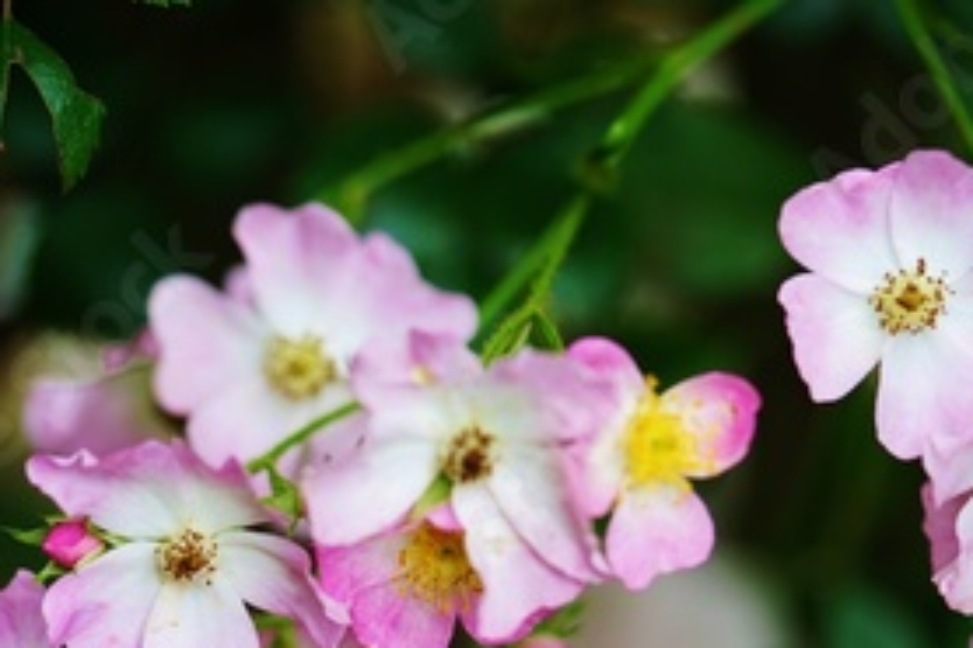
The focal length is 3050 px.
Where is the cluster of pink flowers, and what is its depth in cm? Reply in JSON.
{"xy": [320, 635], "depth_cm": 38.3}
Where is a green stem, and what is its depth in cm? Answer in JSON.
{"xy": [477, 134], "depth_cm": 45.3}
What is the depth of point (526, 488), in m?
0.379
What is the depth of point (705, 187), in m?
0.527
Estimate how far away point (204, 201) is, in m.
0.542
